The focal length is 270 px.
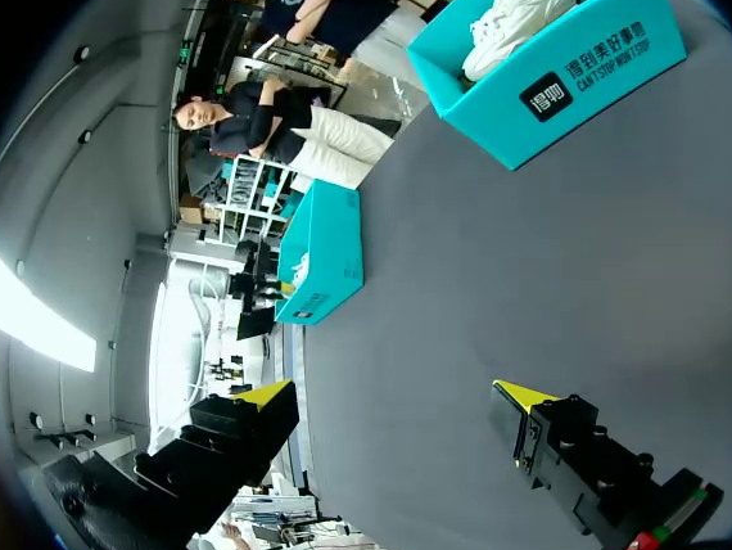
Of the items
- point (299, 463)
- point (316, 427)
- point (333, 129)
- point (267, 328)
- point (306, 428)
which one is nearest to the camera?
point (316, 427)

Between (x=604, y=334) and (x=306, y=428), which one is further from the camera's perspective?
(x=306, y=428)

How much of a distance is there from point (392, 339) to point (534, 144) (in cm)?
41.1

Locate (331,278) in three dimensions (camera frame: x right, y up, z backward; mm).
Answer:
(-76, -7, -602)

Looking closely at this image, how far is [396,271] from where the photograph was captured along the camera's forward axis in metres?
0.531

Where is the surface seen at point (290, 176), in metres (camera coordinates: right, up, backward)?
(-1.145, 1.466, -3.755)

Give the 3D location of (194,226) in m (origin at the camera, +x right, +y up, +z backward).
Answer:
(-3.432, 0.977, -4.538)

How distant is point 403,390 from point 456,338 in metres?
0.155

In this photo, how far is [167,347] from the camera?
334.1cm

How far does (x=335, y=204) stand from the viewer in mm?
696

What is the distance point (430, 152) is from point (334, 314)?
500 millimetres

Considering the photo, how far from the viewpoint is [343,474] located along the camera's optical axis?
596mm

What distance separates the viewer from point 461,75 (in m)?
0.423

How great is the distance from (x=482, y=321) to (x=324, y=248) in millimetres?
404

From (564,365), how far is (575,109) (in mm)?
300

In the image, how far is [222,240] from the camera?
14.849 ft

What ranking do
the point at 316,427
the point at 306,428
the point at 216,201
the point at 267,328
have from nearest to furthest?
the point at 316,427
the point at 306,428
the point at 267,328
the point at 216,201

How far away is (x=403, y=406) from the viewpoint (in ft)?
1.432

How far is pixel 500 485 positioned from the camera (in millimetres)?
236

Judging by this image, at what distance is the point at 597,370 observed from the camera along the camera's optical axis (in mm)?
182

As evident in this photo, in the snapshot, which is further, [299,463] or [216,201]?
[216,201]

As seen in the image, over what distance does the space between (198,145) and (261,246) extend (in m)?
1.766
